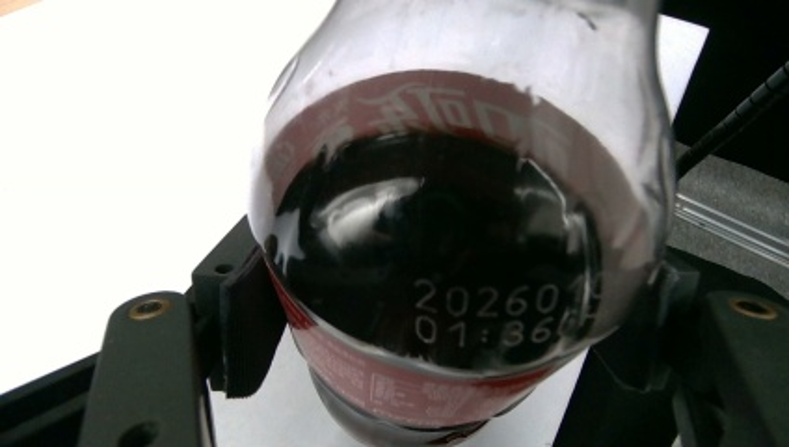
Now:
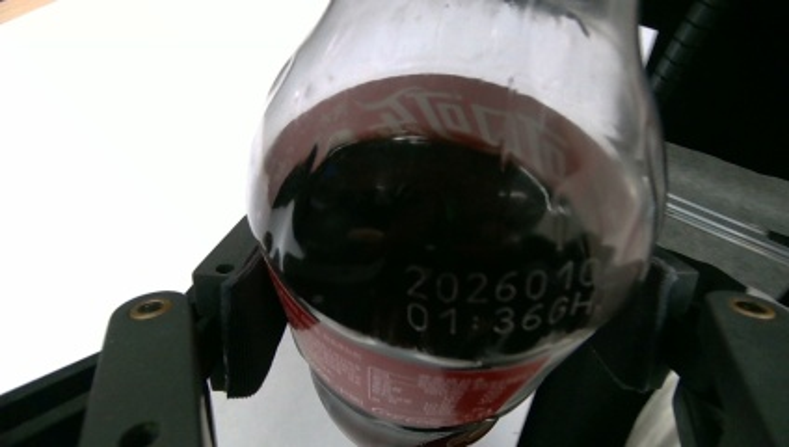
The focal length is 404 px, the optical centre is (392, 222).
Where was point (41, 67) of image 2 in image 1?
[79, 44]
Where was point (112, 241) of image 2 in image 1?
[138, 218]
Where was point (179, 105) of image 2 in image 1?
[210, 86]
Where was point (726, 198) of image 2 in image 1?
[764, 212]
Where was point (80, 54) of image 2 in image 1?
[117, 33]
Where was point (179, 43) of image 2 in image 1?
[213, 25]
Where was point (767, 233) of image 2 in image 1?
out of view
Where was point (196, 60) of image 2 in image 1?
[229, 42]
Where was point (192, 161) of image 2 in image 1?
[221, 142]
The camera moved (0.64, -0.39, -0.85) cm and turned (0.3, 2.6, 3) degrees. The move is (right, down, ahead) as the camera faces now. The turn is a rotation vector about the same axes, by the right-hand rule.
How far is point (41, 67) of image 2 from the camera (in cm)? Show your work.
Match in image 1: (79, 44)
Lens distortion: small
Corrected for the turn = (79, 44) rotated by (-0.3, -2.6, -3) degrees = (40, 58)
Parallax in y = 58 − 67 = -9 px, too small to triangulate
Depth ≈ 30.2 cm
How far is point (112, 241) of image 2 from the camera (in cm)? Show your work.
Match in image 1: (138, 218)
Lens distortion: small
Corrected for the turn = (138, 218) rotated by (-0.3, -2.6, -3) degrees = (112, 234)
Parallax in y = 234 − 241 = -7 px, too small to triangulate
Depth ≈ 21.2 cm
